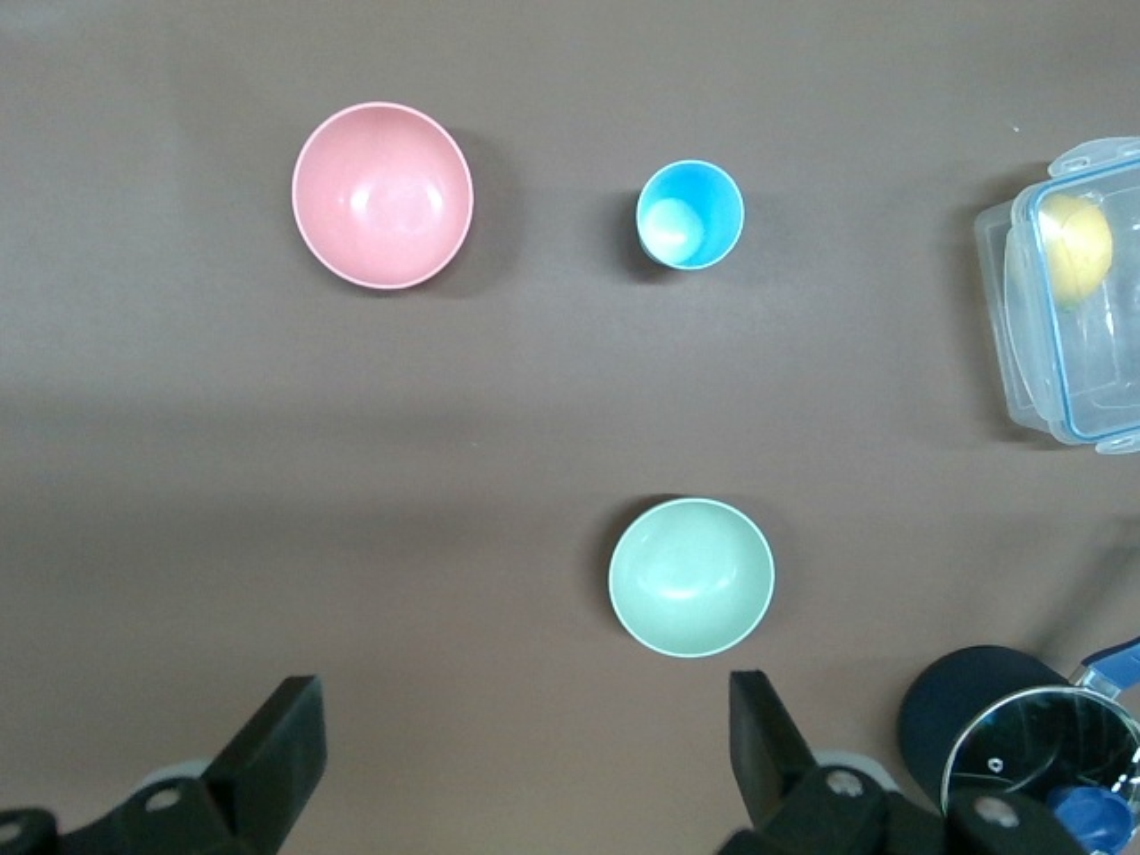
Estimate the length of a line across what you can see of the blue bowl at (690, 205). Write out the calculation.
True span ≈ 8.4 cm
Opposite edges: (690, 161), (690, 269)
Span in the image = 269 - 161 = 108 px
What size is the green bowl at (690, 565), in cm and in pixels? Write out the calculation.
True span ≈ 13.9 cm
Opposite edges: (610, 577), (773, 577)
Span in the image = 773 - 610 = 163 px
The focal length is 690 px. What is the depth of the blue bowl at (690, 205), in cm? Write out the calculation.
Distance = focal length × true span / span in the image = 690 × 8.4 / 108 = 53.7 cm
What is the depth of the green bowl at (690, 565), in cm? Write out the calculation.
Distance = focal length × true span / span in the image = 690 × 13.9 / 163 = 58.8 cm
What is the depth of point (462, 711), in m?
0.627
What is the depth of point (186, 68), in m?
0.547
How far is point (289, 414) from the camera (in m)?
0.586
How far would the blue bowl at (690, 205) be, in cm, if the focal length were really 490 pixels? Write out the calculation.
Distance = focal length × true span / span in the image = 490 × 8.4 / 108 = 38.1 cm
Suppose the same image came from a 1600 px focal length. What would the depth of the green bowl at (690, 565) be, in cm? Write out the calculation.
Distance = focal length × true span / span in the image = 1600 × 13.9 / 163 = 136.4 cm
